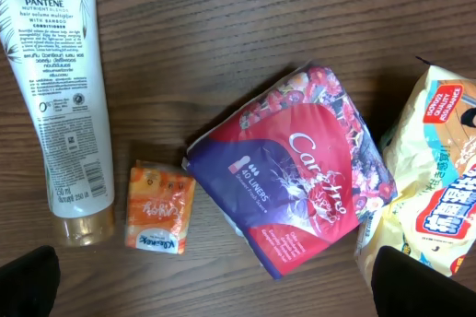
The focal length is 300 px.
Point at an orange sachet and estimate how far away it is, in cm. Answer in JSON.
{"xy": [159, 207], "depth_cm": 24.4}
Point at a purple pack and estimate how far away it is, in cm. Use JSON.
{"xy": [297, 189], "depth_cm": 21.4}
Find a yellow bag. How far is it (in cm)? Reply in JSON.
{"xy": [449, 193], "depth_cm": 24.1}
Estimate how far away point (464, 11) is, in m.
0.24
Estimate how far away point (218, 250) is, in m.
0.30
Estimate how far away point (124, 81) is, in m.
0.24
